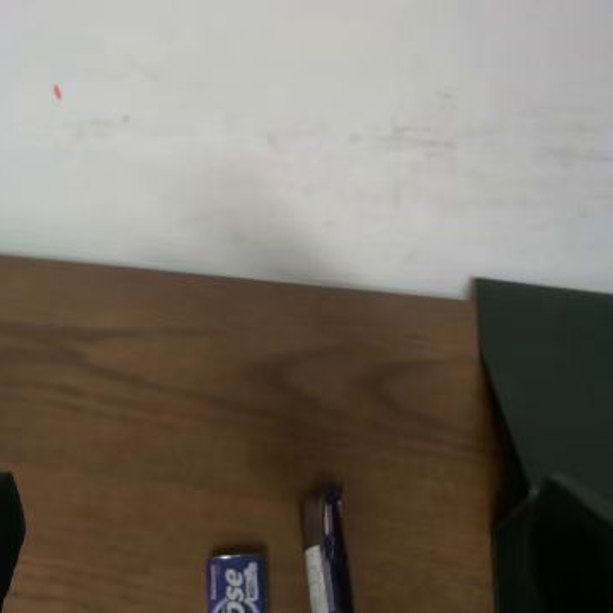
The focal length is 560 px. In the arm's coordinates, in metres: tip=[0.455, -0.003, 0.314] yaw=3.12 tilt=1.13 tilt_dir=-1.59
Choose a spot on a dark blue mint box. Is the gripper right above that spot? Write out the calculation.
Dark blue mint box: pixel (235, 571)
Going straight down, the gripper lands: below the image
Error right in the image ≈ -0.019 m
Error up in the image ≈ 0.057 m
Image right, in the arm's axes = (cos(yaw), sin(yaw)) = (cos(3.12), sin(3.12)) = (-1.000, 0.022)
Image up, in the arm's axes = (-sin(yaw), cos(yaw)) = (-0.022, -1.000)
Move = error right × image right + error up × image up = -0.019 × (-1.000, 0.022) + 0.057 × (-0.022, -1.000) = (0.018, -0.057) m
New position = tip + move = (0.455, -0.003) + (0.018, -0.057) = (0.473, -0.060) m
Distance to move = √(0.018² + (-0.057)²) = 0.060 m
Lined up (within 0.02 m)? 0.060 ≥ 0.02, so no
